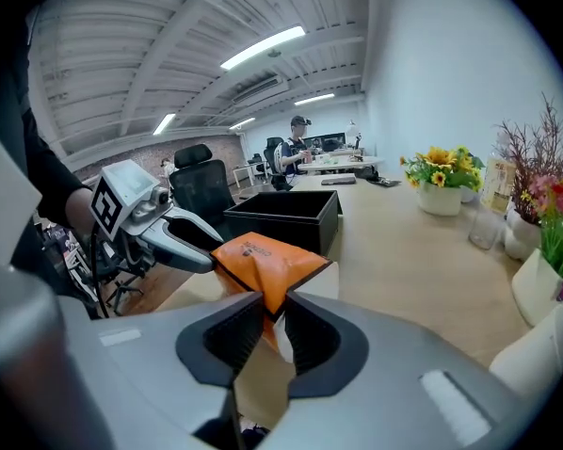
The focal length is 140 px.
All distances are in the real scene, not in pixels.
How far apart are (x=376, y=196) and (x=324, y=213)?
36.9cm

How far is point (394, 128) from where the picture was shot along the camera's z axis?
5.527 ft

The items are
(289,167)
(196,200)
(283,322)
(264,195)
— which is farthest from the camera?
(289,167)

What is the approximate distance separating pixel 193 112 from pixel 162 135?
1427mm

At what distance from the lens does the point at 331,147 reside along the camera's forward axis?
4.791 m

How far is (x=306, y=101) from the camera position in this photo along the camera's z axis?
138.64 inches

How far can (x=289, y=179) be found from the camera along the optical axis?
81.55 inches

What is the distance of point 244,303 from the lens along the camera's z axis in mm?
86

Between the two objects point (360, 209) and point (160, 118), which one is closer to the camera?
point (360, 209)

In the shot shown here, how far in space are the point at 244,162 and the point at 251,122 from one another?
5.770 feet

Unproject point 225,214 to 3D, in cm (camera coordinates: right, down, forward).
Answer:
(-11.9, -2.3, 28.7)

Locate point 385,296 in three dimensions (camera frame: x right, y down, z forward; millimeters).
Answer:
(139, 95, 154)

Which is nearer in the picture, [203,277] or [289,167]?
[203,277]

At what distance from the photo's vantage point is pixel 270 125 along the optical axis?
4.641 m

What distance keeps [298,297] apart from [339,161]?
1.573 meters

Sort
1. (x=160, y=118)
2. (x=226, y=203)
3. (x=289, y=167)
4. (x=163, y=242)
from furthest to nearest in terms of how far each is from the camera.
1. (x=160, y=118)
2. (x=289, y=167)
3. (x=226, y=203)
4. (x=163, y=242)

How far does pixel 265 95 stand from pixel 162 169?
3.864 metres

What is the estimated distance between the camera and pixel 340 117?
405.9 cm

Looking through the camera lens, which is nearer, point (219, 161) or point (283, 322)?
point (283, 322)

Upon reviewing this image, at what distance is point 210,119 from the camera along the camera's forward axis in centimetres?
392.5

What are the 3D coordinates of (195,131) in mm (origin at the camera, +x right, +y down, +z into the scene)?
(-3025, -3314, 3952)

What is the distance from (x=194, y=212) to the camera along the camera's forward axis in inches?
45.53

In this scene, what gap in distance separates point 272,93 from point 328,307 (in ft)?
15.841
